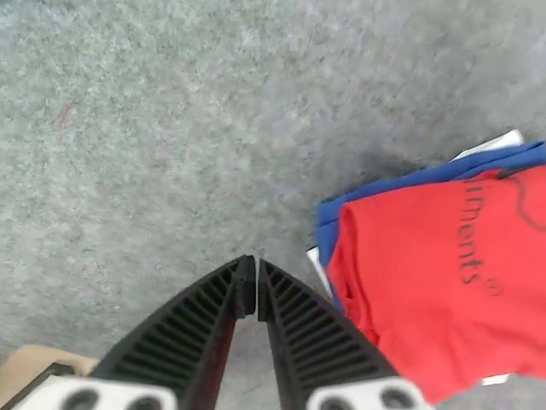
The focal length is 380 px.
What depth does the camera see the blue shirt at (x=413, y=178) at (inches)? Its depth is about 10.2 inches.
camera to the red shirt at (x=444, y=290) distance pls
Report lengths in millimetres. Approximately 240 millimetres.
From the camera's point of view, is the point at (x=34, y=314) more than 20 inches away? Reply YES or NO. NO
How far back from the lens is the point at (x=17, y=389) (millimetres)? It's roughly 266 millimetres from the lens.
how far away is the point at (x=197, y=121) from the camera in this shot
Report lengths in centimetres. The point at (x=197, y=121) sits about 25.2 centimetres away.
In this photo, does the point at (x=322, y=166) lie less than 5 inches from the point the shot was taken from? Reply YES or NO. NO
